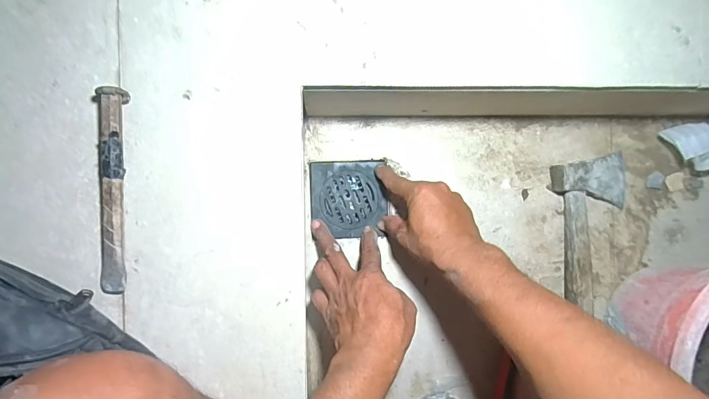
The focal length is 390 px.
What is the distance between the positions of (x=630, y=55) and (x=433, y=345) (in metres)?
0.410

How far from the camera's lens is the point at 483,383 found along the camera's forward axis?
531 mm

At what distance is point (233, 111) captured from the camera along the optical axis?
382 mm

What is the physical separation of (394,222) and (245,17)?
0.277 metres

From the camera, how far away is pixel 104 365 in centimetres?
28.5

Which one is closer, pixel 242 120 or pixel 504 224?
pixel 242 120

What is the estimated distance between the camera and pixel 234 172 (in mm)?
383

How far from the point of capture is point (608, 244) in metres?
0.546

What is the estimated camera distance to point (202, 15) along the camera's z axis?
14.89 inches

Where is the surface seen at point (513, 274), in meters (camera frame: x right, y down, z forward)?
(0.147, 0.069, 0.360)

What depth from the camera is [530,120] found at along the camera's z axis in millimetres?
535

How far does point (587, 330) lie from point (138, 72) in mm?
449

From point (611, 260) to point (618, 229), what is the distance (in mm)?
46

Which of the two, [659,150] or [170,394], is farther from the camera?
[659,150]

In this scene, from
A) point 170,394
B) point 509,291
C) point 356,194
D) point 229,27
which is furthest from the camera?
point 356,194

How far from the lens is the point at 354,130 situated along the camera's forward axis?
51.1 cm

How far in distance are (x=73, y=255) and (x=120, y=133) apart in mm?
124

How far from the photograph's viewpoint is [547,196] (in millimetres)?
535

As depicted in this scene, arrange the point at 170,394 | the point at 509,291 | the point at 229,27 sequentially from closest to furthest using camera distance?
the point at 170,394 < the point at 509,291 < the point at 229,27

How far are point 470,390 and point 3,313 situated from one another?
0.514 m

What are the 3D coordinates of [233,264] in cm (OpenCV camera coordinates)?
(-11.8, 6.3, 38.1)

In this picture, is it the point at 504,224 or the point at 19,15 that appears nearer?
the point at 19,15

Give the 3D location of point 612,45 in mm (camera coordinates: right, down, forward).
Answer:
(275, -164, 415)
